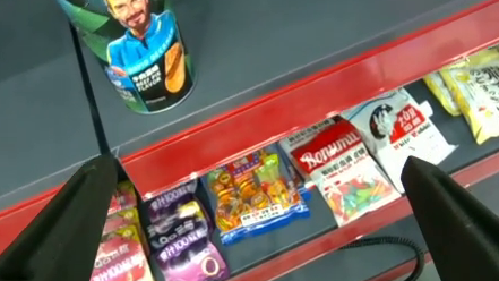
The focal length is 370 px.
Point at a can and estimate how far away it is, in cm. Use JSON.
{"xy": [114, 3], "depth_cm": 21.3}
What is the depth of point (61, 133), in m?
0.301
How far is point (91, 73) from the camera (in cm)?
33.0
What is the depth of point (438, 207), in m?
0.109
